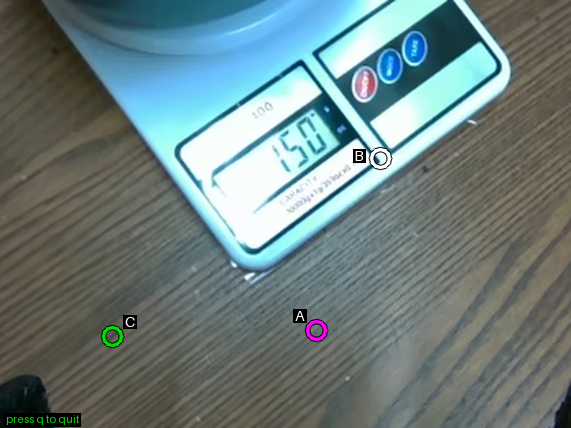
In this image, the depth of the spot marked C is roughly 227 millimetres.
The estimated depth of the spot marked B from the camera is 227 millimetres.
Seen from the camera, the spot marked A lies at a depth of 226 millimetres.
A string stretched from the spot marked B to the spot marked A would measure 78 millimetres.
